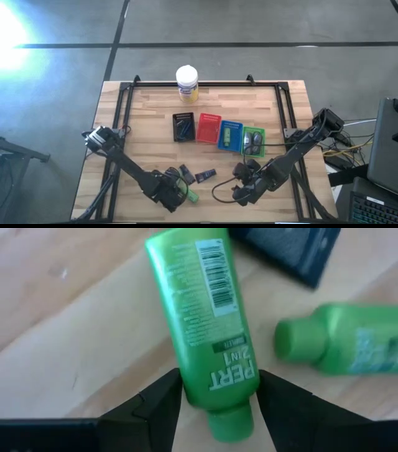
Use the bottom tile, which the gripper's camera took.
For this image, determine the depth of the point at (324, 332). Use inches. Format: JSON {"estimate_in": 3.6}
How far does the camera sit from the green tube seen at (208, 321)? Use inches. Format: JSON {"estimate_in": 3.3}
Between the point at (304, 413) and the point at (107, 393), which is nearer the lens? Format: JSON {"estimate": "point at (304, 413)"}
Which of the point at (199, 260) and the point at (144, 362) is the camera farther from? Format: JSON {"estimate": "point at (144, 362)"}
